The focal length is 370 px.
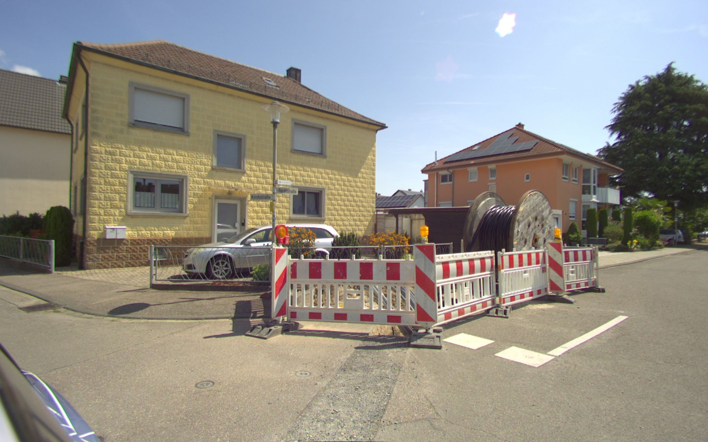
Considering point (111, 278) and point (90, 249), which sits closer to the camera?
point (111, 278)

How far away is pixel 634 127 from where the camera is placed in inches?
1673

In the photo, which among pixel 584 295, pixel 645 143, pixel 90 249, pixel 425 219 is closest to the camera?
pixel 584 295

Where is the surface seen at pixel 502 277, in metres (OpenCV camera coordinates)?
(2.71, 0.99, 6.47)

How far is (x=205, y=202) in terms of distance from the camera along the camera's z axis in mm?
13715

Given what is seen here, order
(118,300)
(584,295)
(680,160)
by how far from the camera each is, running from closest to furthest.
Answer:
(118,300)
(584,295)
(680,160)

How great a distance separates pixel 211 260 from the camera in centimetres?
1003

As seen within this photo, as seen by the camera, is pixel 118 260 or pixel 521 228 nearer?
pixel 521 228

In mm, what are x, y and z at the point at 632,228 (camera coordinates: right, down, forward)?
(19262, 550, 24982)

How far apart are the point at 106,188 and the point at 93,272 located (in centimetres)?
258

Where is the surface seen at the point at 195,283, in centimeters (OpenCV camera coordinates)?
(-389, 157, 933)

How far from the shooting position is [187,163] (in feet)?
43.7

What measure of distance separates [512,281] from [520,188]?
2494 cm

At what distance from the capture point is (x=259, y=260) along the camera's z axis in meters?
10.2

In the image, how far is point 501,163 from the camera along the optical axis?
29.5 metres

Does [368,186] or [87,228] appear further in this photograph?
[368,186]

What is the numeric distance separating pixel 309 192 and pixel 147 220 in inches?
271

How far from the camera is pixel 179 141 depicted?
519 inches

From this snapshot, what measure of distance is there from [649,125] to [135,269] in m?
53.7

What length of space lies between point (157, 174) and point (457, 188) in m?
26.6

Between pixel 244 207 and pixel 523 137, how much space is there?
1053 inches

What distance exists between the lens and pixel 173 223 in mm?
13040

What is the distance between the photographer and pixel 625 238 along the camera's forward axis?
82.7 feet
